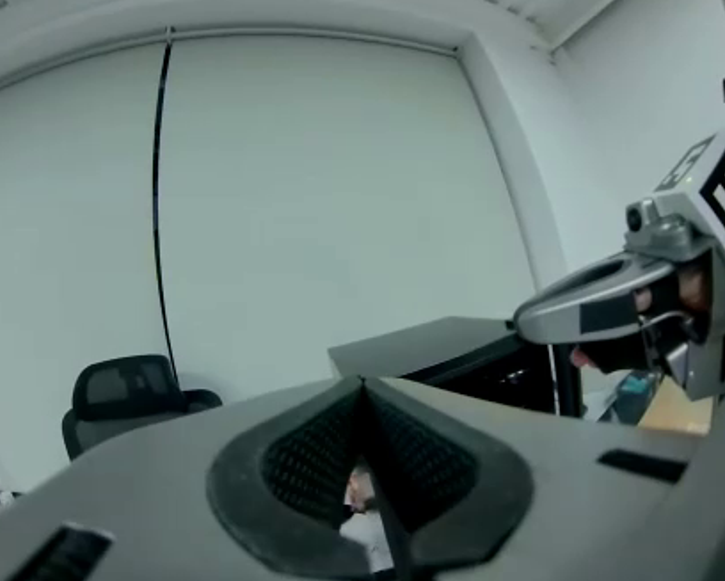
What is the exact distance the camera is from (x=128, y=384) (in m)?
0.646

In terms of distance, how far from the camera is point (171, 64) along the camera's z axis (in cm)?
82.1

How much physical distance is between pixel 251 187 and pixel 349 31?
111.2 centimetres

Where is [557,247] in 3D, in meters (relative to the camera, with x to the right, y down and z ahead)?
(1.029, -0.195, 1.228)

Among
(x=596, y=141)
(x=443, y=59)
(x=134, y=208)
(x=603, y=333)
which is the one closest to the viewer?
(x=603, y=333)

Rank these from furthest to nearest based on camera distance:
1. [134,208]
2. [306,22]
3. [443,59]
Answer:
1. [443,59]
2. [306,22]
3. [134,208]

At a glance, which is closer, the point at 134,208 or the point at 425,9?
the point at 134,208

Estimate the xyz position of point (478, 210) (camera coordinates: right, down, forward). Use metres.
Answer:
(0.605, -0.401, 1.278)

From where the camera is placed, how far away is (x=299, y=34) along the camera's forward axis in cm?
101.0

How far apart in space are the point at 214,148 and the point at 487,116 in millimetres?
1537

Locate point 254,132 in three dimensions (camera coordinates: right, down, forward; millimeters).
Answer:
(-454, -648, 949)

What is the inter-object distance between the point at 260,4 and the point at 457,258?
63.09 inches

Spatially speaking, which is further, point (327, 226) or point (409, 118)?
point (409, 118)

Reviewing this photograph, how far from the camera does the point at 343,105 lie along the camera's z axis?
3.527 ft

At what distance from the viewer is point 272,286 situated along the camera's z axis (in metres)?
0.960

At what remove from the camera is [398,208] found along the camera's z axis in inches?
44.60

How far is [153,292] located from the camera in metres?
0.827

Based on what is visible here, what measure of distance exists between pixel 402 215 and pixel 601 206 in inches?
58.11

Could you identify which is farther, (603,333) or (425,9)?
(425,9)

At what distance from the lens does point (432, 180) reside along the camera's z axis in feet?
3.934

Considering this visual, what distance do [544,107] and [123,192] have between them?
2349mm

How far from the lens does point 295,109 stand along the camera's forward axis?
1004 mm

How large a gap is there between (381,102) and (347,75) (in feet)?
0.747
